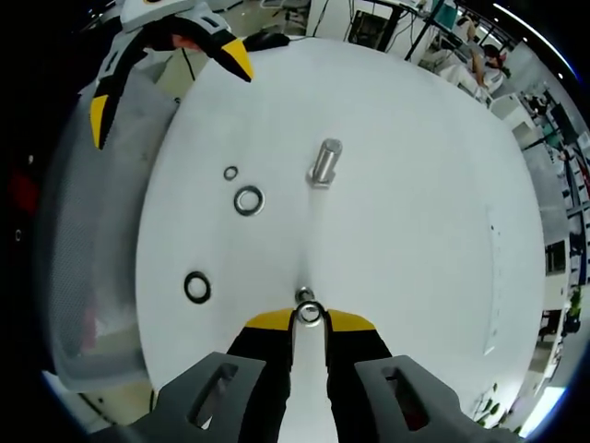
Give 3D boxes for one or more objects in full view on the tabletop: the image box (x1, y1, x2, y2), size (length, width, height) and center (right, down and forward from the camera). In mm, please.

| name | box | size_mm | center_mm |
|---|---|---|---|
| silver metal bolt | [308, 138, 342, 188] | [27, 23, 66] | [32, -55, 194] |

